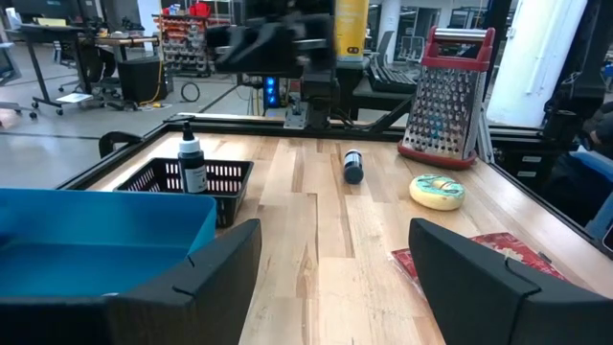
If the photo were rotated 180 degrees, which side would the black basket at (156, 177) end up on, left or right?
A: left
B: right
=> B: right
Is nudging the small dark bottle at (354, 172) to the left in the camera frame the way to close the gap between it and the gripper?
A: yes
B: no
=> A: yes
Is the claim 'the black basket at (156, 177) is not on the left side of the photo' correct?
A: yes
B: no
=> B: no
